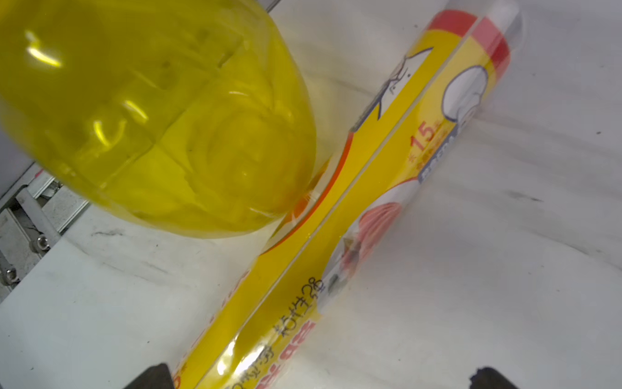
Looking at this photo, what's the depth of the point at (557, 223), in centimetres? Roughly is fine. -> 14 centimeters
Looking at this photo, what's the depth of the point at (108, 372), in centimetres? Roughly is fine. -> 17 centimeters
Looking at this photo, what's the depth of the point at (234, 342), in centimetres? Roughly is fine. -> 13 centimeters
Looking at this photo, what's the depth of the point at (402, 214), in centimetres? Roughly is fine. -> 16 centimeters
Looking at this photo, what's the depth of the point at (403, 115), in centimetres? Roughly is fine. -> 13 centimeters
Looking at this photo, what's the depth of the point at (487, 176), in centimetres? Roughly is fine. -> 15 centimeters
